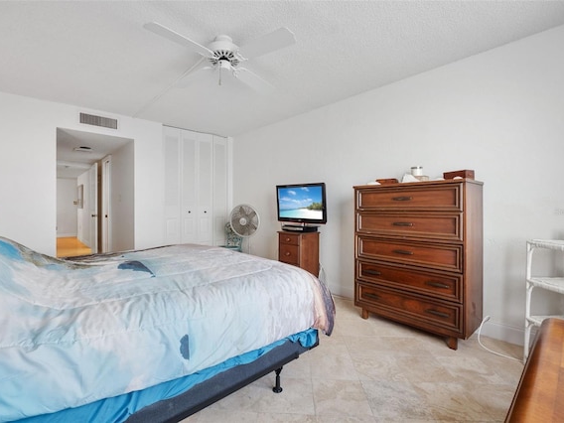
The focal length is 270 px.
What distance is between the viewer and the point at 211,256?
6.37 ft

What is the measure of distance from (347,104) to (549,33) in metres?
1.79

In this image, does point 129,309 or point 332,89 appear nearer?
point 129,309

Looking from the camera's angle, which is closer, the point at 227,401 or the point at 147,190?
the point at 227,401

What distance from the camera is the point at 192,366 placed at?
110 cm

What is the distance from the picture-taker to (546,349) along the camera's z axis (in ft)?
2.33

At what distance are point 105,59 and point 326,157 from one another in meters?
2.64

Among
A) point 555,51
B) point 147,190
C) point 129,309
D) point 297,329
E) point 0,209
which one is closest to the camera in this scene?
point 129,309

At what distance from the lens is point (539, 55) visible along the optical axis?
87.1 inches

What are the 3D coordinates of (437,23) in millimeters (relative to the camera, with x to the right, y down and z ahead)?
(1143, -1390, 2062)

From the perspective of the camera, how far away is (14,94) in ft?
10.4

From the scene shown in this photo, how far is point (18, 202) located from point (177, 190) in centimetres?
204

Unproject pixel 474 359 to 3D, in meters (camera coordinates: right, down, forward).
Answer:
(1.41, 1.09, 2.06)

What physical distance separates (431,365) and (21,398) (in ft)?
7.34

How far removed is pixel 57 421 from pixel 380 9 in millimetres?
2704

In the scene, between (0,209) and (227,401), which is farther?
(0,209)

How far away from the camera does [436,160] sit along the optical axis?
2734mm

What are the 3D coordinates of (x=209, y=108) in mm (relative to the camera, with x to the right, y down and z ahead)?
(-1025, -1432, 3766)

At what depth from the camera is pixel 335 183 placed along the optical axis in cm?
361

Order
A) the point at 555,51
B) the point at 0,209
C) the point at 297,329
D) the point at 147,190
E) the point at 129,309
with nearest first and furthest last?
the point at 129,309 < the point at 297,329 < the point at 555,51 < the point at 0,209 < the point at 147,190

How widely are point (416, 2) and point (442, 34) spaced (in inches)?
19.7

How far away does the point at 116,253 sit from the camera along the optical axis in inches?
86.0

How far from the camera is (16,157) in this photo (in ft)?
10.5
